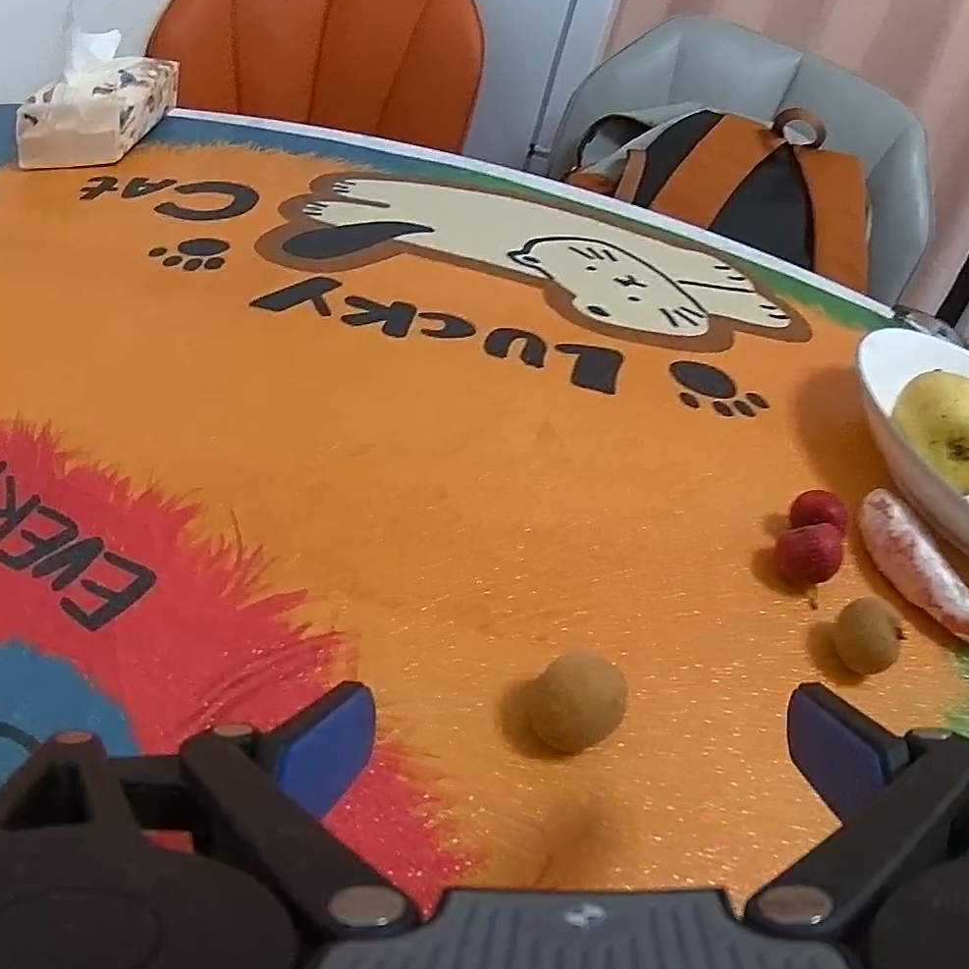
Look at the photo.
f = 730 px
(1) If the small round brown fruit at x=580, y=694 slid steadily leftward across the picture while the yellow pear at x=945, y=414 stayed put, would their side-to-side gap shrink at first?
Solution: No
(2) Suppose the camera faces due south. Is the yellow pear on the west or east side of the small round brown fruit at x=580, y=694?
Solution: West
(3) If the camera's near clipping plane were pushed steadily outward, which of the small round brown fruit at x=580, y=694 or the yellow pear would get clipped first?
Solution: The small round brown fruit
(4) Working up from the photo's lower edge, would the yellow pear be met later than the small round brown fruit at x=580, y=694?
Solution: Yes
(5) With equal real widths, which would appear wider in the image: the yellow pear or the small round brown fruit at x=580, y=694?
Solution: The small round brown fruit
